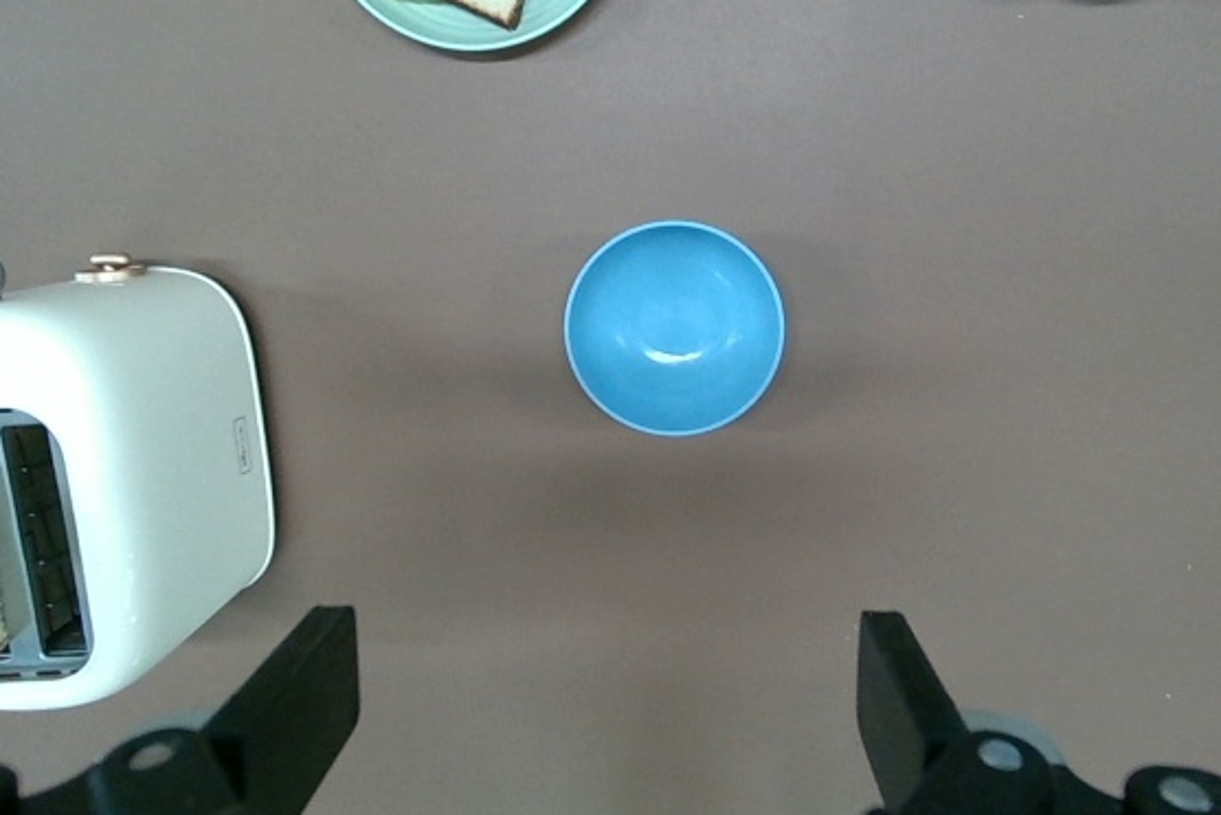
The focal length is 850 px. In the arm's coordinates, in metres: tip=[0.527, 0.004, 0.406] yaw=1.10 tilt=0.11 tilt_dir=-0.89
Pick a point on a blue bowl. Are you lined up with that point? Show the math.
Blue bowl: pixel (675, 319)
Where the gripper would land: (677, 290)
Offset right in the image ≈ -0.001 m
Offset up in the image ≈ -0.020 m
Image right, in the arm's axes = (cos(yaw), sin(yaw)) = (cos(1.10), sin(1.10)) = (0.454, 0.891)
Image up, in the arm's axes = (-sin(yaw), cos(yaw)) = (-0.891, 0.454)
Move = offset right × image right + offset up × image up = -0.001 × (0.454, 0.891) + (-0.020) × (-0.891, 0.454) = (0.017, -0.010) m
Goal = tip + move = (0.527, 0.004) + (0.017, -0.010) = (0.544, -0.006) m
Distance to move = √(0.017² + (-0.010)²) = 0.01972 m
Lined up (within 0.02 m)? 0.01972 < 0.02, so yes
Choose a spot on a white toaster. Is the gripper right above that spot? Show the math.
White toaster: pixel (110, 409)
Where the gripper would land: (677, 290)
Offset right in the image ≈ -0.284 m
Offset up in the image ≈ -0.035 m
Image right, in the arm's axes = (cos(yaw), sin(yaw)) = (cos(1.10), sin(1.10)) = (0.454, 0.891)
Image up, in the arm's axes = (-sin(yaw), cos(yaw)) = (-0.891, 0.454)
Move = offset right × image right + offset up × image up = -0.284 × (0.454, 0.891) + (-0.035) × (-0.891, 0.454) = (-0.098, -0.269) m
Goal = tip + move = (0.527, 0.004) + (-0.098, -0.269) = (0.429, -0.265) m
Distance to move = √((-0.098)² + (-0.269)²) = 0.286 m
Lined up (within 0.02 m)? 0.286 ≥ 0.02, so no
